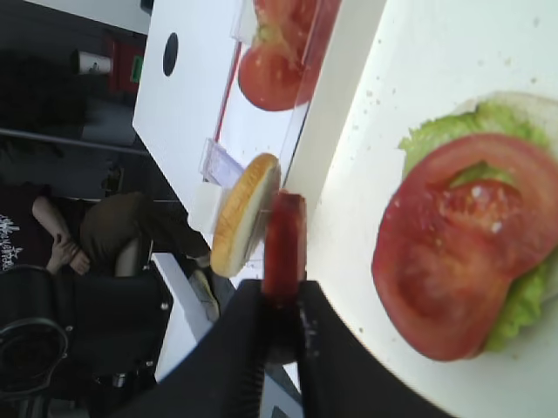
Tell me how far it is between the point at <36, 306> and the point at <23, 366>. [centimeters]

Somewhere around 4.9 centimeters.

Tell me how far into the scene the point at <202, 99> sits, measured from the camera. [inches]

Roughly 19.0 inches.

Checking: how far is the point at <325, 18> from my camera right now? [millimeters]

Its depth is about 251 millimeters.

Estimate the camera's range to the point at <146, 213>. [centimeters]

168.3 centimeters or so.

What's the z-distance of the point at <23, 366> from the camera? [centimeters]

I'd say 36.7 centimeters.

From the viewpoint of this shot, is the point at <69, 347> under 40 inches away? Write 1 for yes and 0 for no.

1

